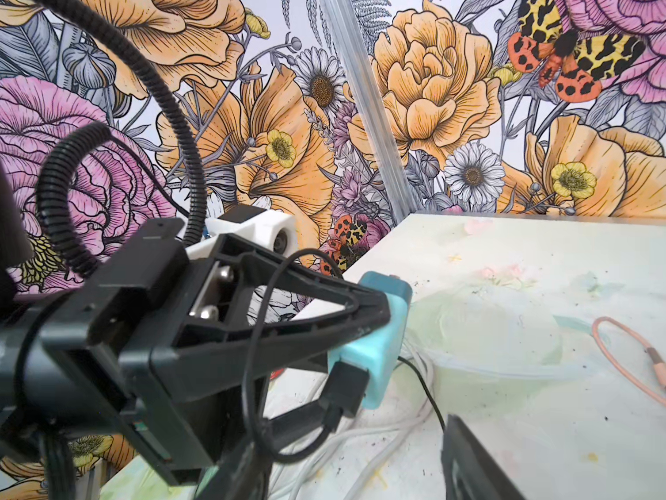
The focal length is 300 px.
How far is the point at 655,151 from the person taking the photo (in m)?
0.34

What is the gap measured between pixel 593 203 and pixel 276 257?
20.62 inches

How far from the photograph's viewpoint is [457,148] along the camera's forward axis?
0.57m

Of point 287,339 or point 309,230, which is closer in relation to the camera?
point 287,339

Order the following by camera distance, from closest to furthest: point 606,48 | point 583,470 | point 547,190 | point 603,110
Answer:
point 583,470 < point 606,48 < point 603,110 < point 547,190

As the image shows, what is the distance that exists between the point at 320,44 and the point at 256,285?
0.60 meters

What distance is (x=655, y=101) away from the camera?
0.33 m

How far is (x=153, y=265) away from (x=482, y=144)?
0.56 m

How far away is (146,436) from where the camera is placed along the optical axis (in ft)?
0.35

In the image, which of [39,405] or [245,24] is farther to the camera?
[245,24]

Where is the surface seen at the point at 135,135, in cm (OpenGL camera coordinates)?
(-28.3, 15.4, -46.2)

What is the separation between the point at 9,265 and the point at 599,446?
1.217 ft

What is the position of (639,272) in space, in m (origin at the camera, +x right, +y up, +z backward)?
(0.346, -0.023, -0.305)

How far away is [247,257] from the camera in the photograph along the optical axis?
0.13m

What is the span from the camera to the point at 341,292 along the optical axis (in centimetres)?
12.4

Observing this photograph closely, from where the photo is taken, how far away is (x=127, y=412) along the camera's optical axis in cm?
10.0

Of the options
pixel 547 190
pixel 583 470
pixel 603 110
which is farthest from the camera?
pixel 547 190

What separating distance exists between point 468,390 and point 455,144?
437mm

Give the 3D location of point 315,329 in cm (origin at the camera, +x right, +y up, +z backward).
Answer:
(-0.6, -2.7, -10.8)

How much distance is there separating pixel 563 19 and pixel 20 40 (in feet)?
2.15

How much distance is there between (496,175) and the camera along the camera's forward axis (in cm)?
53.2

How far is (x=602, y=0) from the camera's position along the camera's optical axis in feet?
1.06

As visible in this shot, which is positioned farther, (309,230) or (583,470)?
(309,230)
